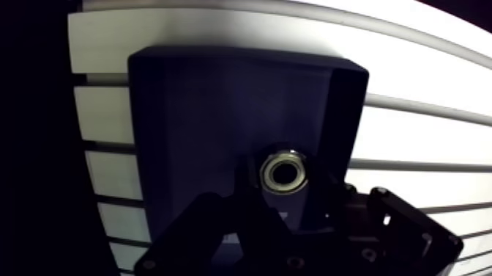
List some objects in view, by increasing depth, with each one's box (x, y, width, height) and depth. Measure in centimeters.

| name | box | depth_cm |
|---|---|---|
| dark blue box | [128, 46, 240, 193] | 17.0 |
| metal ring | [260, 150, 48, 45] | 17.4 |

